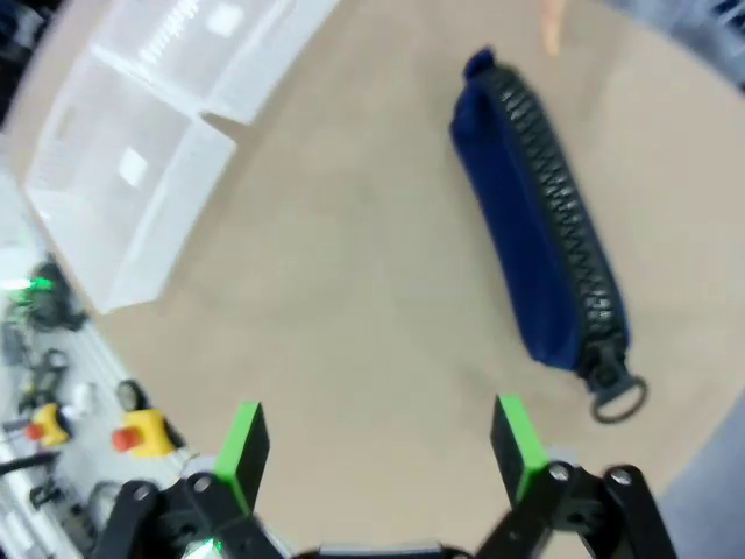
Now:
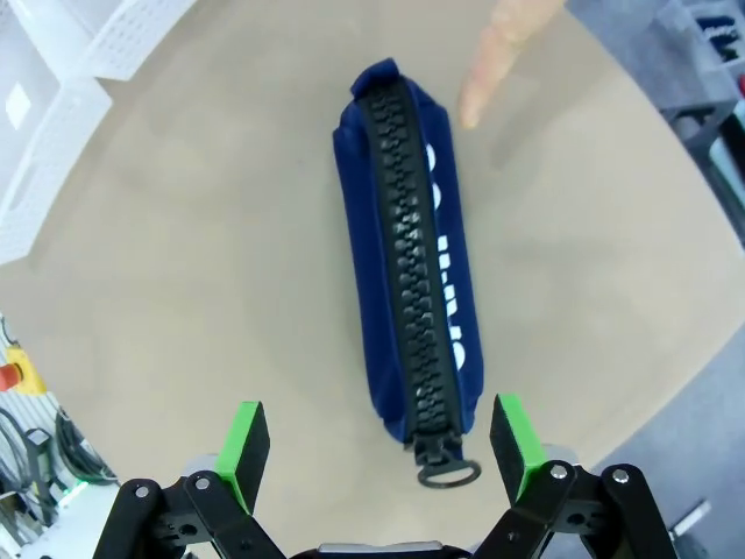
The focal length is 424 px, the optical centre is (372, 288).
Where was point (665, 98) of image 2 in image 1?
hidden
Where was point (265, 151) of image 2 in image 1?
[390, 157]
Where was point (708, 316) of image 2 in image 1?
out of view
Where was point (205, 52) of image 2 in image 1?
[317, 89]
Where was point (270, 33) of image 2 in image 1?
[372, 63]
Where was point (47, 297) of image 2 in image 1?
[179, 336]
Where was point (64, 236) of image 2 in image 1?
[197, 273]
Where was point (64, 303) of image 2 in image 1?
[199, 338]
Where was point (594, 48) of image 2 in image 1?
[629, 21]
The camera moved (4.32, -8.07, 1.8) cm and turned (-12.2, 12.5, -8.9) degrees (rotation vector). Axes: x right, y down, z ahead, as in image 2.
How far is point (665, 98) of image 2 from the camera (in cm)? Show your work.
In image 1: hidden, so can't triangulate
Depth ≈ 98.7 cm
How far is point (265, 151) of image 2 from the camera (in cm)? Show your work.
In image 1: (390, 157)
Lens distortion: small
Without the rotation = (390, 157) rotated by (12.2, -12.5, 8.9) degrees = (324, 45)
Parallax in y = 45 − 151 = -106 px
Pixels from centre = 45 − 288 = -243 px
Depth = (focal length × move down − pixels from centre × move ahead) ÷ parallax = (424 × (-8.07) − (-243) × 1.8) ÷ (-106) = (-3421.68 − (-437.4)) ÷ (-106) = -2984.28 ÷ (-106) = 28.2 cm
